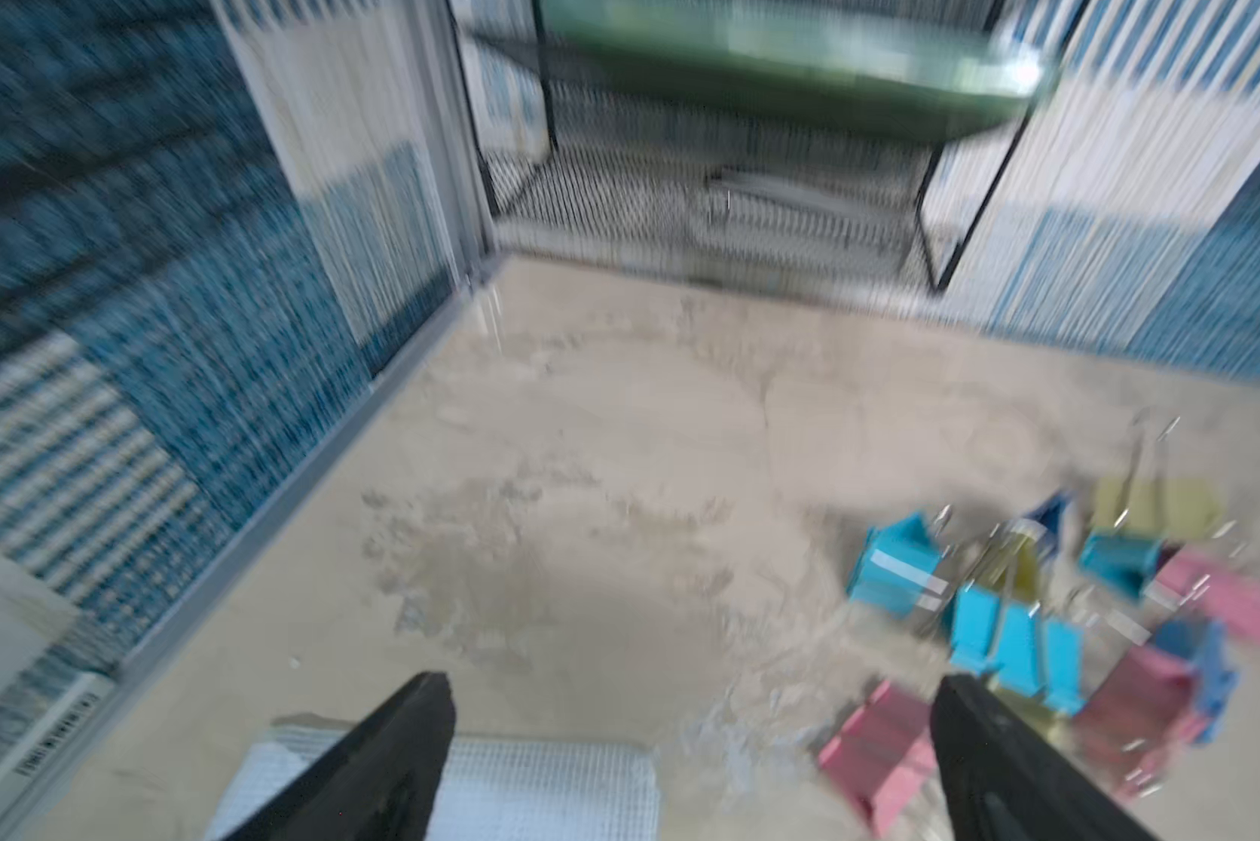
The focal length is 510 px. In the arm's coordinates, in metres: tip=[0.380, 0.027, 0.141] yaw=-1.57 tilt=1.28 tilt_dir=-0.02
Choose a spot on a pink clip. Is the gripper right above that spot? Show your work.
Pink clip: pixel (885, 747)
Where the gripper would land: (675, 836)
Offset right in the picture: about 0.086 m
Offset up in the picture: about 0.026 m
Picture right, in the arm's axes = (cos(yaw), sin(yaw)) = (cos(-1.57), sin(-1.57)) = (0.001, -1.000)
Picture up, in the arm's axes = (-sin(yaw), cos(yaw)) = (1.000, 0.001)
Move = offset right * picture right + offset up * picture up = 0.086 * (0.001, -1.000) + 0.026 * (1.000, 0.001) = (0.026, -0.086) m
New position = tip + move = (0.380, 0.027) + (0.026, -0.086) = (0.406, -0.059) m
Distance to move = sqrt(0.026^2 + (-0.086)^2) = 0.090 m
Lined up (within 0.02 m)? 0.090 >= 0.02, so no
